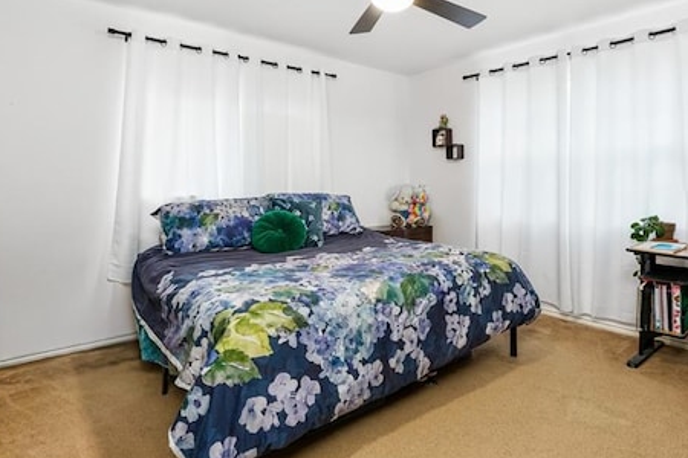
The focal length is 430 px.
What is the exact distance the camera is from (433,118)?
15.1 ft

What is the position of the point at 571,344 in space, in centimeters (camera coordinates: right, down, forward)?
(163, 83, 295)

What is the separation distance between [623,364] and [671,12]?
2448 mm

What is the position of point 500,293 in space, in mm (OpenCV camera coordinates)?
(960, 395, 2548)

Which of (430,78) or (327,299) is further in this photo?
(430,78)

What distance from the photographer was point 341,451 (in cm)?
196

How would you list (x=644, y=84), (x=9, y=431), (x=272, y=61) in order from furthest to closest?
1. (x=272, y=61)
2. (x=644, y=84)
3. (x=9, y=431)

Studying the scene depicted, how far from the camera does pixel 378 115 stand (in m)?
4.65

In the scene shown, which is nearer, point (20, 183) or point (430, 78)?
point (20, 183)

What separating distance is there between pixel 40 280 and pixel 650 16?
4.60 metres

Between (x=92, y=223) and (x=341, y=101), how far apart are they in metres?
2.40

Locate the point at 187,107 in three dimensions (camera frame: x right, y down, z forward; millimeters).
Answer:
(-1189, -948, 3501)

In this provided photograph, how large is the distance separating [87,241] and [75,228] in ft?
0.39

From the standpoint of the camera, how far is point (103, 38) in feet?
10.6

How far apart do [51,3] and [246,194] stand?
69.8 inches

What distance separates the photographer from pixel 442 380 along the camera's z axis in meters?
2.52

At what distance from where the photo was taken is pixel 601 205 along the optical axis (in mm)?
3149

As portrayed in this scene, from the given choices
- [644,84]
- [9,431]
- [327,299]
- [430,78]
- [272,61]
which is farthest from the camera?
[430,78]

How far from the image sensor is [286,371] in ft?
5.63

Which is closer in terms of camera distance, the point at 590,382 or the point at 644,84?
the point at 590,382

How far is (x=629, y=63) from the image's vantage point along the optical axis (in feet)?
9.60

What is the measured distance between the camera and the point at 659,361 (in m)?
2.60

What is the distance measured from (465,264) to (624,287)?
156cm
